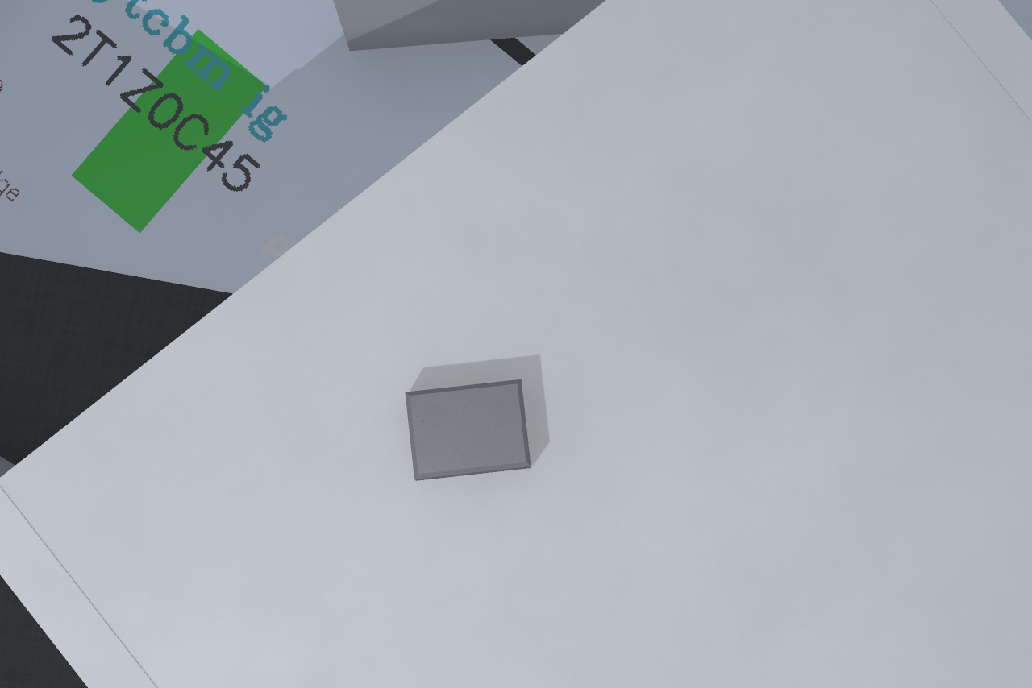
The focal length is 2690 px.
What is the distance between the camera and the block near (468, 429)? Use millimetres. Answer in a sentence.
The block near (468, 429) lies at roughly 774 mm from the camera.
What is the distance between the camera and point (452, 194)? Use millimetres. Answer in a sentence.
Point (452, 194) lies at roughly 794 mm from the camera.
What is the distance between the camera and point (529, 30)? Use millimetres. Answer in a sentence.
Point (529, 30) lies at roughly 1050 mm from the camera.
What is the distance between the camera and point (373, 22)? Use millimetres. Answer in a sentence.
Point (373, 22) lies at roughly 1016 mm from the camera.
